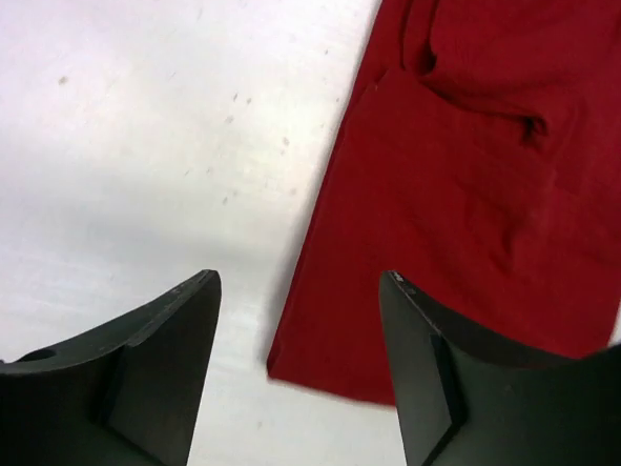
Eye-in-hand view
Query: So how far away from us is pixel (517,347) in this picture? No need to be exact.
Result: 3 inches.
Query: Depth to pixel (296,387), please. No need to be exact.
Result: 10 inches.
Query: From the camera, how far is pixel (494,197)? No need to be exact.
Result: 10 inches.
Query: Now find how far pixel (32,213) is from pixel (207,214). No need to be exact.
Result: 3 inches.
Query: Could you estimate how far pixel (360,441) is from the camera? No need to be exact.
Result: 10 inches.
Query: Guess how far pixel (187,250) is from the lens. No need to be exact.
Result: 9 inches.
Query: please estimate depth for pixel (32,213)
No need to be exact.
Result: 8 inches.
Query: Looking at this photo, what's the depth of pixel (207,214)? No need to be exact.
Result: 9 inches.
